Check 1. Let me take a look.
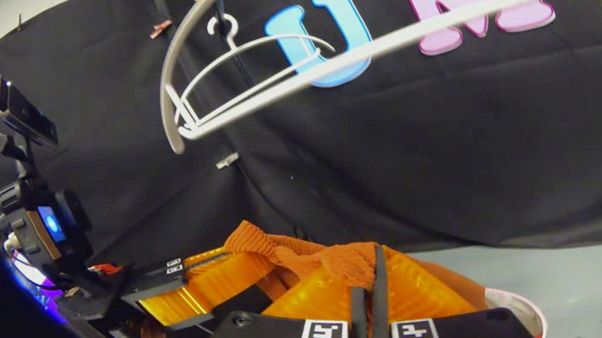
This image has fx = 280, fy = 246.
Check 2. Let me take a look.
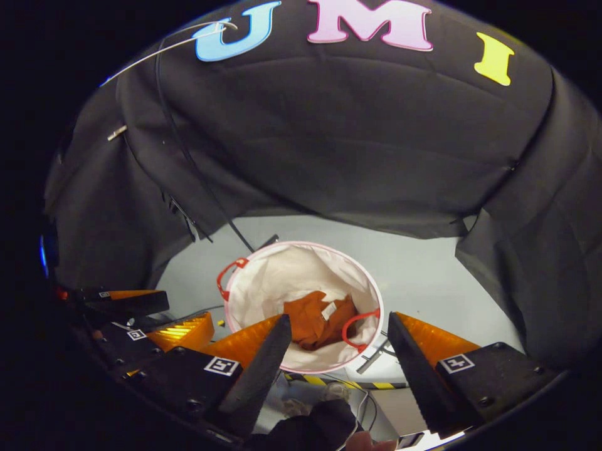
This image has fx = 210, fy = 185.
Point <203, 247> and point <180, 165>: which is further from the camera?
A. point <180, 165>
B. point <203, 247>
B
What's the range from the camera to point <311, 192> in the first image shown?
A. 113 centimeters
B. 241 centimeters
A
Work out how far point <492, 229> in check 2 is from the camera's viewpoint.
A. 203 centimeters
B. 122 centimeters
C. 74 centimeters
C
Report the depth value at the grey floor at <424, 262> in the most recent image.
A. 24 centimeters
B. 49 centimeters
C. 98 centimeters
C
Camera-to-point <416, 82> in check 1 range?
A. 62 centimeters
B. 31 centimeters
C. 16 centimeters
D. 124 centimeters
A
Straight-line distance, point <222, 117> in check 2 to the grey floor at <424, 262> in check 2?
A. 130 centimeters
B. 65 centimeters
A
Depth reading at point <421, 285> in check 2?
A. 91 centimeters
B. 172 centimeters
A
